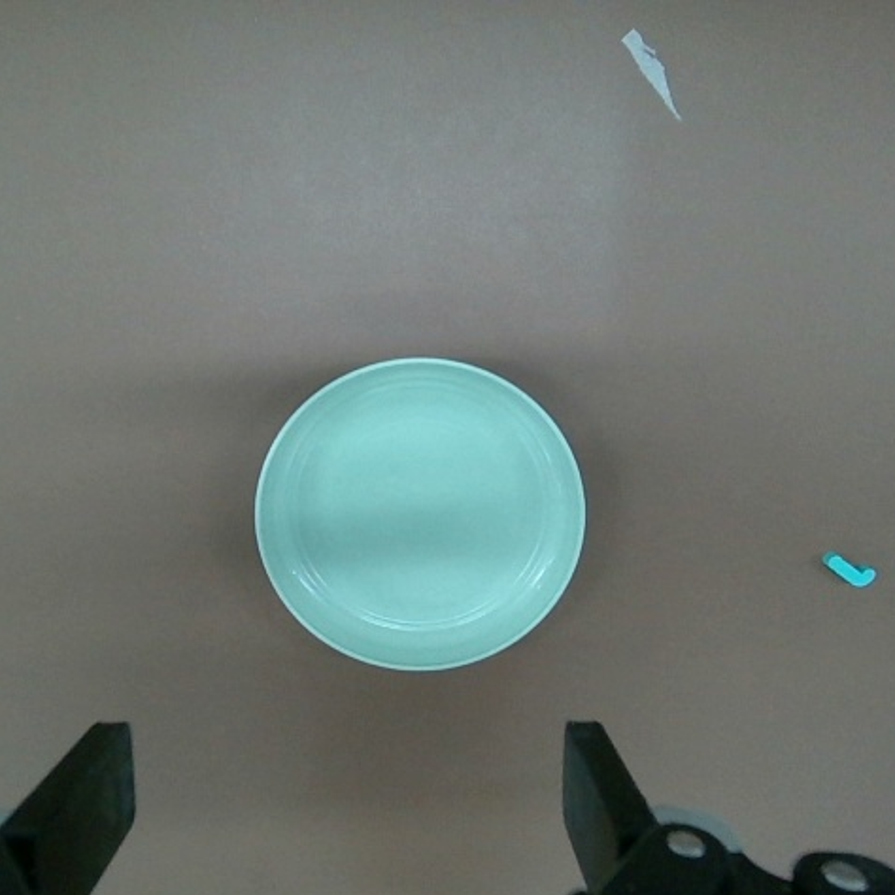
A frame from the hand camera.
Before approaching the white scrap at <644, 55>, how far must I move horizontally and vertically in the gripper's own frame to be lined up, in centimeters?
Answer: right 14.6 cm; up 26.3 cm
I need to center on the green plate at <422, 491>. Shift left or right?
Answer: right
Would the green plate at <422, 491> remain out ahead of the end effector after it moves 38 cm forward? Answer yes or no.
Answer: no
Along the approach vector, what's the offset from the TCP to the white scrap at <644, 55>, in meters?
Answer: around 0.258 m
